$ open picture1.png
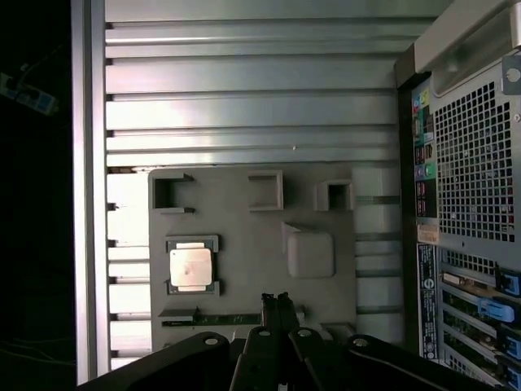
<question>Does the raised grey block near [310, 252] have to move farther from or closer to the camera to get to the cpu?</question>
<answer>farther</answer>
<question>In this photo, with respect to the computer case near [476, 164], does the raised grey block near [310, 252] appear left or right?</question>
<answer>left</answer>
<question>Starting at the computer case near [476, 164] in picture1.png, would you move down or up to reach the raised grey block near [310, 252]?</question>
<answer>down</answer>
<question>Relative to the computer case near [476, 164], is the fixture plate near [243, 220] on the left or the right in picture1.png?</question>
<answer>left</answer>
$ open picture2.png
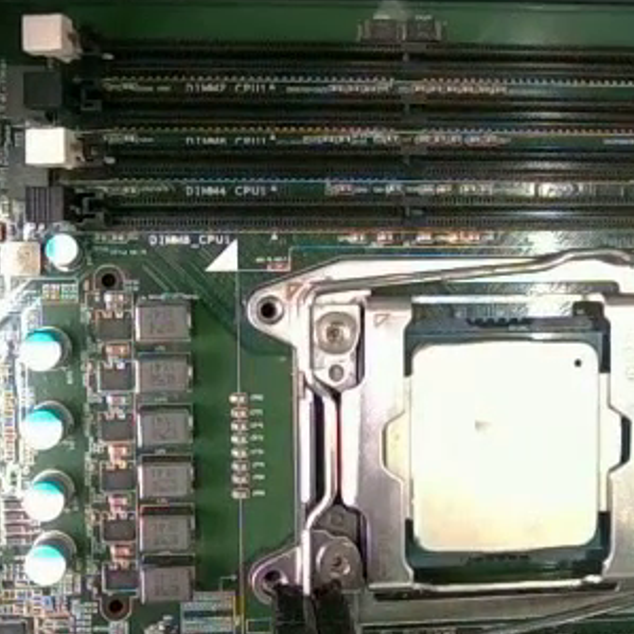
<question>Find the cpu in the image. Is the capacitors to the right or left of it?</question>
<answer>left</answer>
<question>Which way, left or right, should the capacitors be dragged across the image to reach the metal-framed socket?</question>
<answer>right</answer>
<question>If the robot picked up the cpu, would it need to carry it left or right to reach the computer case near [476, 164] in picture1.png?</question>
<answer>right</answer>
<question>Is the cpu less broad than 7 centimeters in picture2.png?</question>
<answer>yes</answer>
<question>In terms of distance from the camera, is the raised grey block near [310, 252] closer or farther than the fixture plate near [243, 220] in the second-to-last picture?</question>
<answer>closer</answer>
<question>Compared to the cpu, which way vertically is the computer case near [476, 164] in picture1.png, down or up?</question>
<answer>up</answer>
